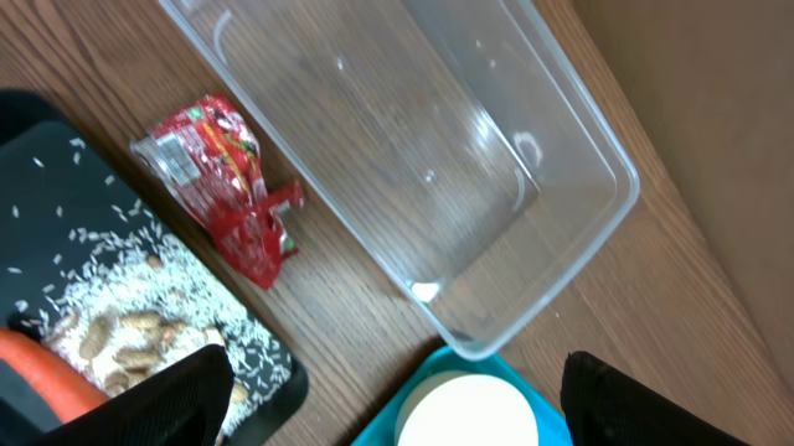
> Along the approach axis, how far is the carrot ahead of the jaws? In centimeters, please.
11.1
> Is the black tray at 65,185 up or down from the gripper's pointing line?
down
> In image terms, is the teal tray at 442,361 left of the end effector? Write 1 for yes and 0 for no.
0
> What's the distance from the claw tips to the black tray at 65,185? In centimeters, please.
28.9
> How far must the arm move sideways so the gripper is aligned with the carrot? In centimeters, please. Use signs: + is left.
+21.2
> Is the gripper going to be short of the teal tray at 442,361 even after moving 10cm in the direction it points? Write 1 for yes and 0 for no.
1
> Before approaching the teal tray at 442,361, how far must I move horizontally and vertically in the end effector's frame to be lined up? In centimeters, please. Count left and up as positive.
[-3.8, -18.7]
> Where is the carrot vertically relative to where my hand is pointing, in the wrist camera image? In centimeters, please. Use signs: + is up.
-13.8
